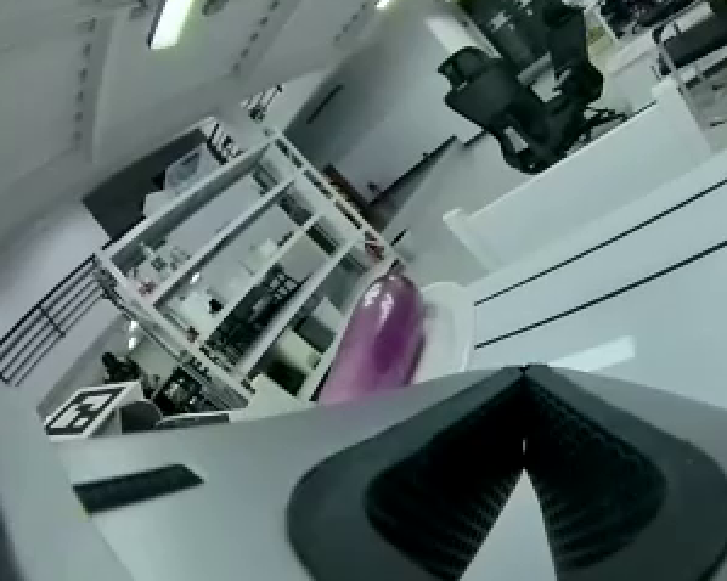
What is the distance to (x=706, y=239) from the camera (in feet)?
0.62

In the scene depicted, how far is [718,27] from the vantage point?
772 millimetres

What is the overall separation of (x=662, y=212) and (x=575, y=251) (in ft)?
0.34

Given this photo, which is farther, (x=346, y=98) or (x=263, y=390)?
(x=346, y=98)

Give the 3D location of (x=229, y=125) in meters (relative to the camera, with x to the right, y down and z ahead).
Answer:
(-1.532, -1.655, 3.913)

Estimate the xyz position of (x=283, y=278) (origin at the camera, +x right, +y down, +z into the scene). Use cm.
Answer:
(-112.3, -15.4, 555.4)

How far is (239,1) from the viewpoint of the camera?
2.78 m

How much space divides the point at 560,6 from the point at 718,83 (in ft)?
4.31

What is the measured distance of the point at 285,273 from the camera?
564.8 cm

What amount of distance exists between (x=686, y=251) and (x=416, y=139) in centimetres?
496.5

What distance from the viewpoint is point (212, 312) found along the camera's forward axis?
2990 millimetres

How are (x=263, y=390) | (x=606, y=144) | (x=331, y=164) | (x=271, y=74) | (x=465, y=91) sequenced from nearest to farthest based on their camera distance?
(x=606, y=144), (x=263, y=390), (x=465, y=91), (x=271, y=74), (x=331, y=164)

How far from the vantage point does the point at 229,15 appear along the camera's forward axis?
9.544ft

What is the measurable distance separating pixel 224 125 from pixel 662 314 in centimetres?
446.9

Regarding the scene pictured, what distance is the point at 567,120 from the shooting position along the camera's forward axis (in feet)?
5.23

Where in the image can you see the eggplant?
(380, 331)

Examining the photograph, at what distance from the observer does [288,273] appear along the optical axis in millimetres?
5741

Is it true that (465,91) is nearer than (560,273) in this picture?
No
